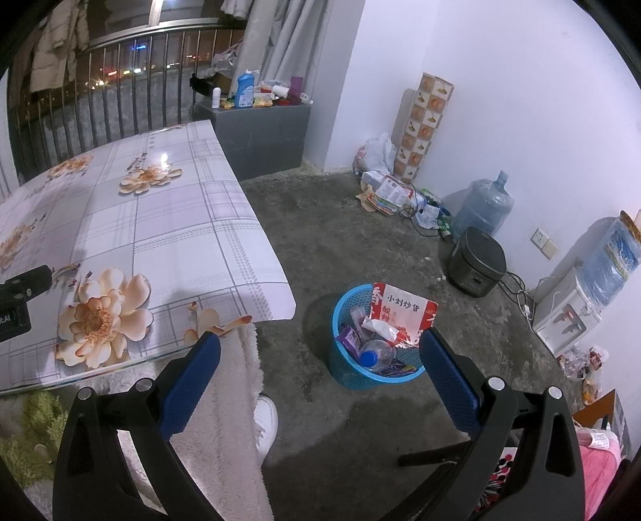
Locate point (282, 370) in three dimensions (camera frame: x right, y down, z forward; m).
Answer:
(-0.097, 0.290, 0.632)

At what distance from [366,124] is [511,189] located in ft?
3.135

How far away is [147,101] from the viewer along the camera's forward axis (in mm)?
1487

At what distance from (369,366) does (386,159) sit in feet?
4.430

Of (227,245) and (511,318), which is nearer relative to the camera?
(227,245)

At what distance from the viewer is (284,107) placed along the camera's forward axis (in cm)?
107.3

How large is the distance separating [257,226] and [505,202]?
1251 millimetres

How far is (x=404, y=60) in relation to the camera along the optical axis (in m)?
1.060

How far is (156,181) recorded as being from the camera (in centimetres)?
30.9

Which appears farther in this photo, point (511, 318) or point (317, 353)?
point (511, 318)

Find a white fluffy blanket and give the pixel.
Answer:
(224,417)

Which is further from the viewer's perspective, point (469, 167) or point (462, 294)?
point (469, 167)

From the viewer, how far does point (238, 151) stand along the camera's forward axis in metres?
1.094

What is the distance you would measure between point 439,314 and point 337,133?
110.8 centimetres

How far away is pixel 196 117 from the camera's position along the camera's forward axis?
3.430ft

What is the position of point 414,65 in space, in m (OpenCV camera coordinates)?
(0.626, -1.292, 1.112)

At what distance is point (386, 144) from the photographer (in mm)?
1367

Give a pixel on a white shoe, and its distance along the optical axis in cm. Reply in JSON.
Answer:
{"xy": [267, 421], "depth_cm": 48.2}

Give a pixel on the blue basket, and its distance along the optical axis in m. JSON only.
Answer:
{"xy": [375, 373], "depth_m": 0.456}

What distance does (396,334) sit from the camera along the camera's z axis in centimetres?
52.2
